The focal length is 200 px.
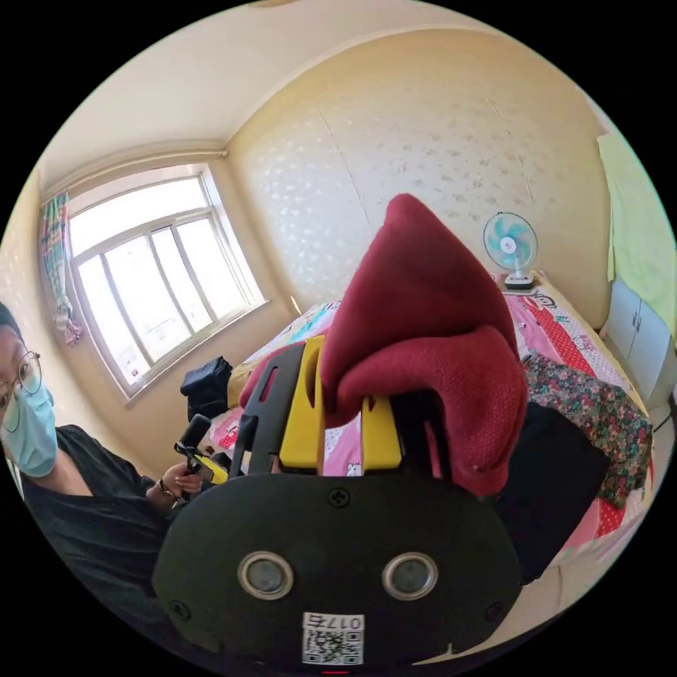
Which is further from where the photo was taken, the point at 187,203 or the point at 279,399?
the point at 187,203

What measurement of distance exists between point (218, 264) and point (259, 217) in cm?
68.7

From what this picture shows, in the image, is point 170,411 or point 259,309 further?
point 259,309

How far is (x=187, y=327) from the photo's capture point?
1.565 metres

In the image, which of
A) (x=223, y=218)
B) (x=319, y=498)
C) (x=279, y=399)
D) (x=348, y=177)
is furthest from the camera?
(x=223, y=218)

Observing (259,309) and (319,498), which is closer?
(319,498)

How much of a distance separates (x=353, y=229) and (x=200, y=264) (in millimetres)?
1576

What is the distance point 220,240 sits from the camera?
181.1 cm

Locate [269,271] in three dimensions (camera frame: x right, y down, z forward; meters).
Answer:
(-0.826, -0.859, 2.119)

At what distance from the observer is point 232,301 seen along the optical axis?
197.5 centimetres

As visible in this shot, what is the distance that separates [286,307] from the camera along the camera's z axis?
2287 millimetres

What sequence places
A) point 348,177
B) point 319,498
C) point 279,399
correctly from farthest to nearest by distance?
point 348,177, point 279,399, point 319,498

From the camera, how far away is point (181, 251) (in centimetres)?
146.8

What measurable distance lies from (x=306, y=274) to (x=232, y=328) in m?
0.935

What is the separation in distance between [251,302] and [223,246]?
2.402 ft

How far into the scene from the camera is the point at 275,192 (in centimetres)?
156.5

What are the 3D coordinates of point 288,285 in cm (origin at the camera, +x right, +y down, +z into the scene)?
(-61.1, -70.2, 220.7)

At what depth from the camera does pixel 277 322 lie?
217.0 cm

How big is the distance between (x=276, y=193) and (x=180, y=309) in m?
1.455

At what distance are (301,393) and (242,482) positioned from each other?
0.043 m

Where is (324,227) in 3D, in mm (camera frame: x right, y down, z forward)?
(-146, -1049, 1584)

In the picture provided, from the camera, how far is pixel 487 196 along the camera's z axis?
85.4cm

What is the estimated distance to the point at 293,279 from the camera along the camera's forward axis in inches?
83.53
